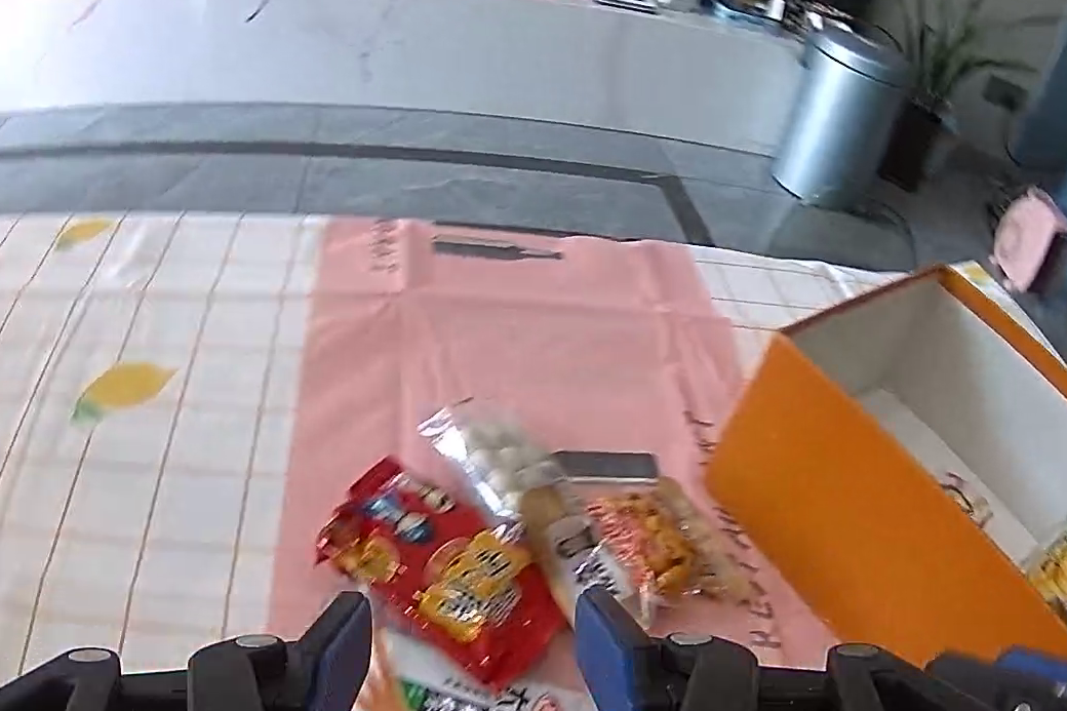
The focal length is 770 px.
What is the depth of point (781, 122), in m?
1.638
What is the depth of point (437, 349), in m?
0.465
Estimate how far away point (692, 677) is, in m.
0.091
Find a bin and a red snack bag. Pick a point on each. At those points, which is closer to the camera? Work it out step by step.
Bin: at (854, 89), depth ≈ 136.3 cm
Red snack bag: at (471, 590), depth ≈ 32.5 cm
Compare the depths: 32.5 < 136.3
Closer to the camera: red snack bag
